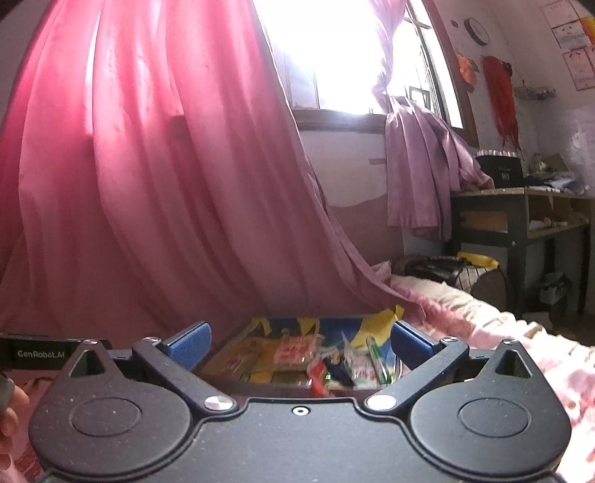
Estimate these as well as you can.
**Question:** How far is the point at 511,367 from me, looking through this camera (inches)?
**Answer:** Roughly 2.7 inches.

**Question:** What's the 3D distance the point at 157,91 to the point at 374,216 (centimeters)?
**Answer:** Roughly 76.1 centimeters.

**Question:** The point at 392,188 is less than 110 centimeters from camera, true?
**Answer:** Yes.

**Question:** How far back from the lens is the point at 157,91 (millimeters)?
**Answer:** Roughly 592 millimeters.

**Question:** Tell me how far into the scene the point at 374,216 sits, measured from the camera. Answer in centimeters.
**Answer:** Roughly 87.1 centimeters.

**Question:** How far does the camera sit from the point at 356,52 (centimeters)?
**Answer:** Roughly 83.2 centimeters.

